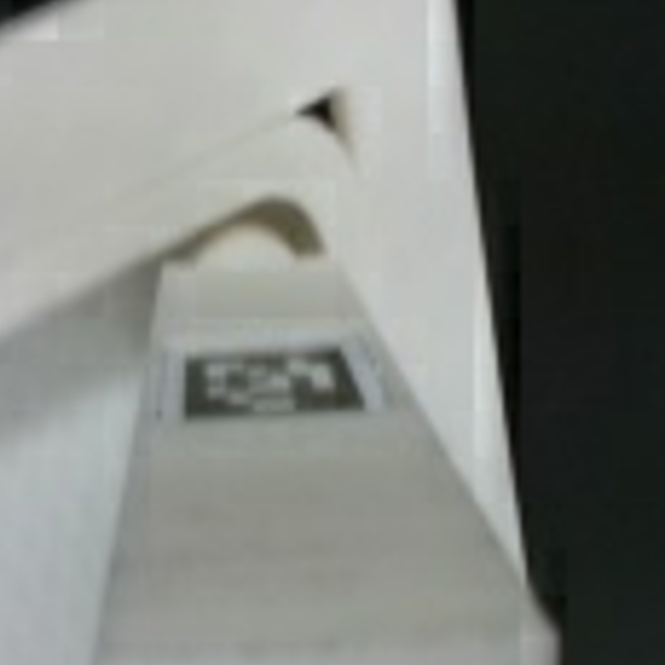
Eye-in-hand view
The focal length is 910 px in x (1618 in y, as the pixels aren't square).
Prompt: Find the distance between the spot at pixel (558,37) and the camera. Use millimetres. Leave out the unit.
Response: 200

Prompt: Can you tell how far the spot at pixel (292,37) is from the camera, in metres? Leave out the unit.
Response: 0.164

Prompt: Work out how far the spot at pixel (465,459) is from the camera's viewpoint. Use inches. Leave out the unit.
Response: 7.0

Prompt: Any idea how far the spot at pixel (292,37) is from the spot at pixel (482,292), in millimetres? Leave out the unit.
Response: 44

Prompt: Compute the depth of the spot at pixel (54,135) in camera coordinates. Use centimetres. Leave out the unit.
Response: 15.9

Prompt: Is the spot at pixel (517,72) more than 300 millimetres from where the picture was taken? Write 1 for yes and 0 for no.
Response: 0

